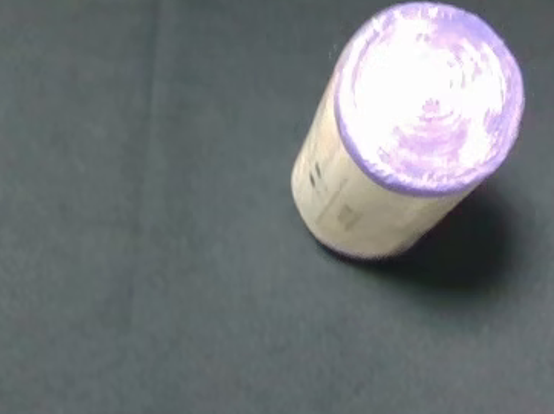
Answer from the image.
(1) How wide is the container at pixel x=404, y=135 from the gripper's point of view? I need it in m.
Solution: 0.062m
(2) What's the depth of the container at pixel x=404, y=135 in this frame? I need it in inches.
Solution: Somewhere near 11.8in.
